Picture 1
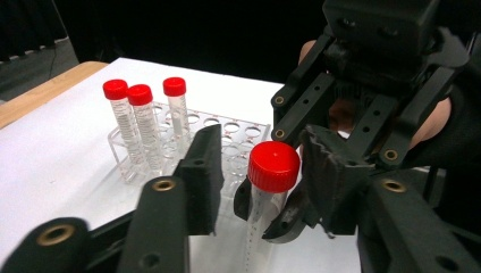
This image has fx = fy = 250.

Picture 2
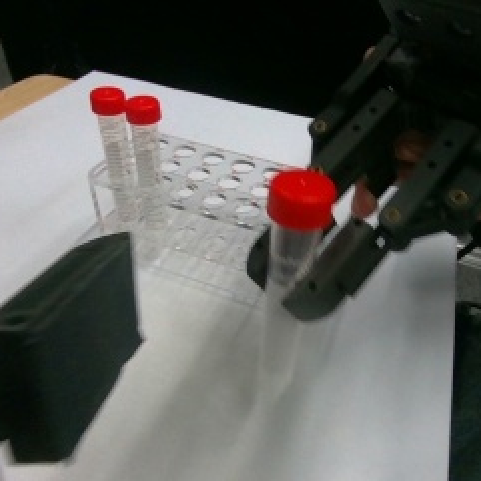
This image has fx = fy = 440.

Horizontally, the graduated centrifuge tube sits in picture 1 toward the left.
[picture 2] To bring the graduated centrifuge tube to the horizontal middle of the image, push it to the right.
